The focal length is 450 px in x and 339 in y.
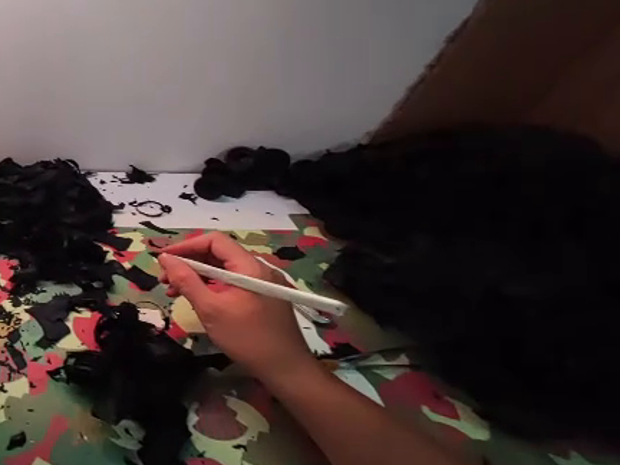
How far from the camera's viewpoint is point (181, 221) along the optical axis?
528 mm

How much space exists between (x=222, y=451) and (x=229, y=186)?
1.176ft

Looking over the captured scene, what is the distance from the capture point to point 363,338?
0.47 meters

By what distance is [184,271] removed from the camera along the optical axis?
13.30 inches

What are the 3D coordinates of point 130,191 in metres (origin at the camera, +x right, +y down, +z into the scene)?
(-0.188, -0.059, 0.537)

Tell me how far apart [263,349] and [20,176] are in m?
0.33

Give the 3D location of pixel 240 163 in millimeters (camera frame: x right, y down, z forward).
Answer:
(-67, -109, 598)

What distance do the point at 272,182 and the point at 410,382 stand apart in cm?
28.9

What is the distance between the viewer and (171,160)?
0.59 metres

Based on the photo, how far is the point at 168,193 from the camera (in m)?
0.56

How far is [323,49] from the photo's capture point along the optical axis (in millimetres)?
677

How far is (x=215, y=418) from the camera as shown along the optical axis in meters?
0.36

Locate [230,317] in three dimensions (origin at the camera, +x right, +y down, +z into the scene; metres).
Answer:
(-0.046, 0.075, 0.328)

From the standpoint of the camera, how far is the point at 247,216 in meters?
0.57

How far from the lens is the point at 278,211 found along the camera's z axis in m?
0.60
